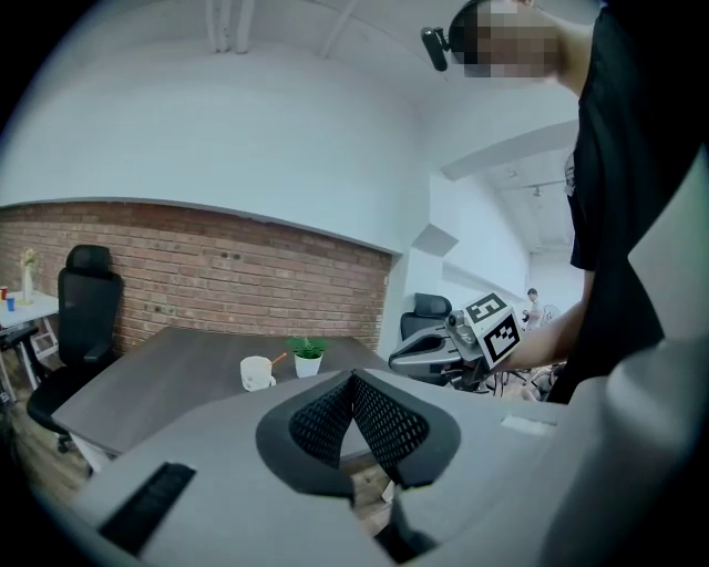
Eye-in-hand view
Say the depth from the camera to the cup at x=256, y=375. About 43.2 cm
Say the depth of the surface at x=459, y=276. About 177.4 cm
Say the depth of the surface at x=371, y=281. About 125.2 cm
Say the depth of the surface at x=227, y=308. About 80.4 cm
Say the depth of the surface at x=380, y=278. About 129.0 cm
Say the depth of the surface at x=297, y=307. About 100.2 cm
